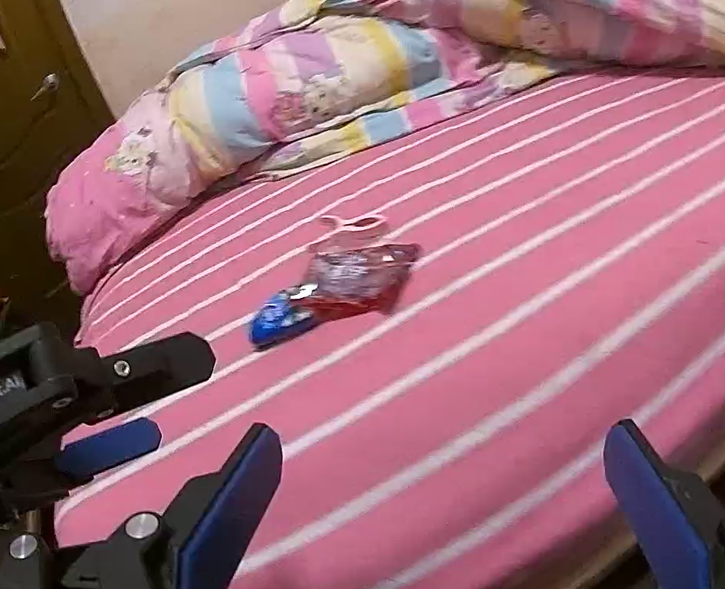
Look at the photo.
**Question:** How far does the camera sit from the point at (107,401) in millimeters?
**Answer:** Somewhere near 122 millimeters.

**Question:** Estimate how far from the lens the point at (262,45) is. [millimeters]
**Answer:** I'd estimate 795 millimeters.

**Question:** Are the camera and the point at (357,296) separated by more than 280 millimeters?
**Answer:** yes

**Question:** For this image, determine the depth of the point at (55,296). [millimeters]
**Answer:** I'd estimate 1784 millimeters.

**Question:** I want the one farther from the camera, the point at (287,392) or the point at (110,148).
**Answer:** The point at (110,148) is farther.

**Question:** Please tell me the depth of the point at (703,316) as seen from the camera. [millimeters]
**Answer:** Approximately 316 millimeters.

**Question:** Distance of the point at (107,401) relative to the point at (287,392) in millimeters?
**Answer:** 280 millimeters or so.

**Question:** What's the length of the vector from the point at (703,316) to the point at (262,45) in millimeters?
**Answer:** Looks like 839 millimeters.

